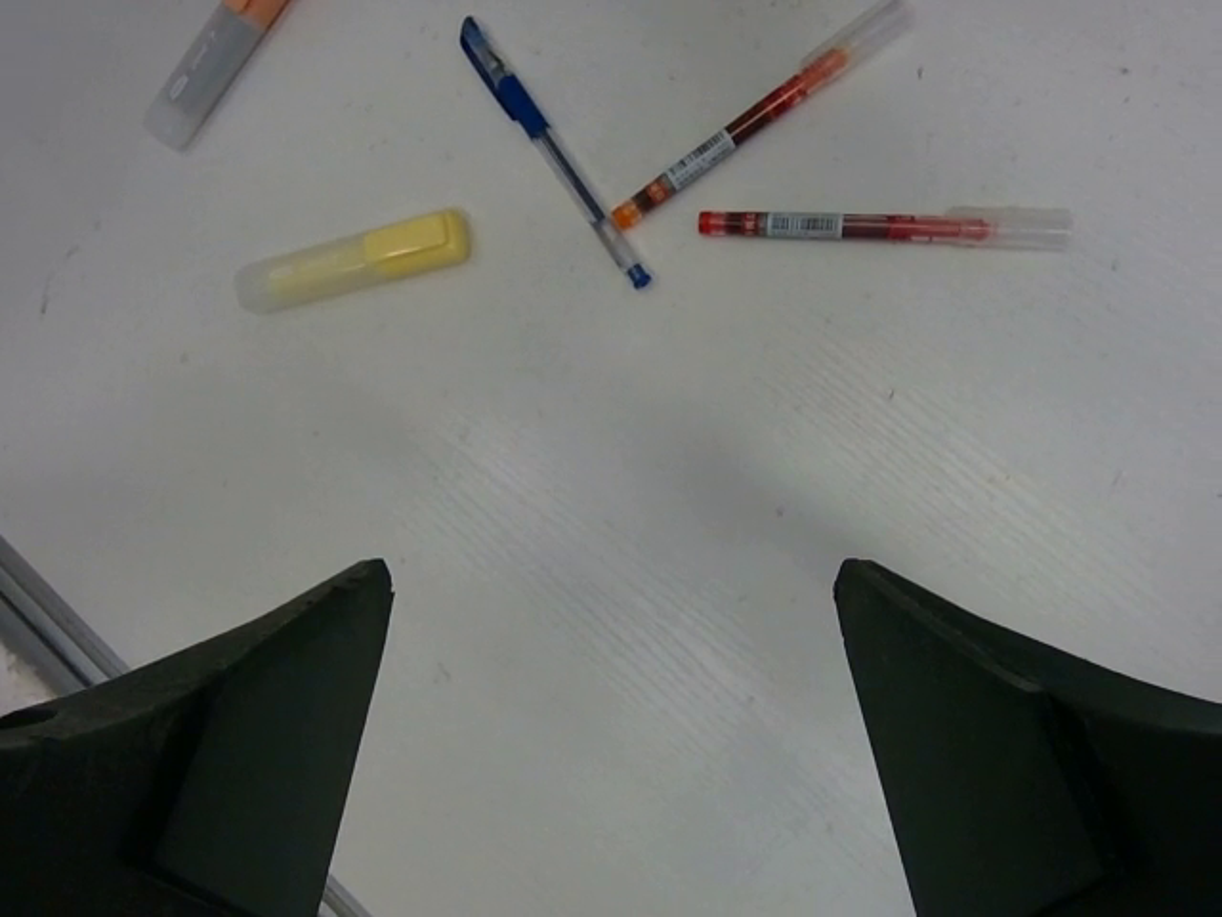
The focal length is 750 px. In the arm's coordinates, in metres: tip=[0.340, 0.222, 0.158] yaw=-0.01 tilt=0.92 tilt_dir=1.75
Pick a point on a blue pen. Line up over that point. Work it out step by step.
Blue pen: at (554, 153)
Spot straight below the gripper: (712, 539)
Error right in the picture ~ -0.065 m
Error up in the picture ~ 0.168 m
Picture right, in the arm's axes = (cos(yaw), sin(yaw)) = (cos(-0.01), sin(-0.01)) = (1.000, -0.010)
Picture up, in the arm's axes = (-sin(yaw), cos(yaw)) = (0.010, 1.000)
Move = error right * picture right + error up * picture up = -0.065 * (1.000, -0.010) + 0.168 * (0.010, 1.000) = (-0.063, 0.169) m
Goal = tip + move = (0.340, 0.222) + (-0.063, 0.169) = (0.277, 0.391) m
Distance to move = sqrt((-0.063)**2 + 0.169**2) = 0.180 m
Lined up before the move (within 0.02 m)? 0.180 >= 0.02, so no
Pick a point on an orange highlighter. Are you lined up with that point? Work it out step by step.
Orange highlighter: at (210, 69)
Spot straight below the gripper: (712, 539)
Error right in the picture ~ -0.248 m
Error up in the picture ~ 0.236 m
Picture right, in the arm's axes = (cos(yaw), sin(yaw)) = (cos(-0.01), sin(-0.01)) = (1.000, -0.010)
Picture up, in the arm's axes = (-sin(yaw), cos(yaw)) = (0.010, 1.000)
Move = error right * picture right + error up * picture up = -0.248 * (1.000, -0.010) + 0.236 * (0.010, 1.000) = (-0.246, 0.238) m
Goal = tip + move = (0.340, 0.222) + (-0.246, 0.238) = (0.094, 0.460) m
Distance to move = sqrt((-0.246)**2 + 0.238**2) = 0.342 m
Lined up (within 0.02 m)? 0.342 >= 0.02, so no
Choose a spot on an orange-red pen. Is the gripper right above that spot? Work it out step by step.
Orange-red pen: at (755, 115)
Spot straight below the gripper: (712, 539)
Error right in the picture ~ 0.022 m
Error up in the picture ~ 0.174 m
Picture right, in the arm's axes = (cos(yaw), sin(yaw)) = (cos(-0.01), sin(-0.01)) = (1.000, -0.010)
Picture up, in the arm's axes = (-sin(yaw), cos(yaw)) = (0.010, 1.000)
Move = error right * picture right + error up * picture up = 0.022 * (1.000, -0.010) + 0.174 * (0.010, 1.000) = (0.024, 0.174) m
Goal = tip + move = (0.340, 0.222) + (0.024, 0.174) = (0.364, 0.396) m
Distance to move = sqrt(0.024**2 + 0.174**2) = 0.176 m
Lined up (within 0.02 m)? 0.176 >= 0.02, so no
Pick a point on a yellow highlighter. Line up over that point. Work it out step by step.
Yellow highlighter: at (354, 256)
Spot straight below the gripper: (712, 539)
Error right in the picture ~ -0.160 m
Error up in the picture ~ 0.129 m
Picture right, in the arm's axes = (cos(yaw), sin(yaw)) = (cos(-0.01), sin(-0.01)) = (1.000, -0.010)
Picture up, in the arm's axes = (-sin(yaw), cos(yaw)) = (0.010, 1.000)
Move = error right * picture right + error up * picture up = -0.160 * (1.000, -0.010) + 0.129 * (0.010, 1.000) = (-0.159, 0.131) m
Goal = tip + move = (0.340, 0.222) + (-0.159, 0.131) = (0.181, 0.353) m
Distance to move = sqrt((-0.159)**2 + 0.131**2) = 0.206 m
Lined up before the move (within 0.02 m)? 0.206 >= 0.02, so no
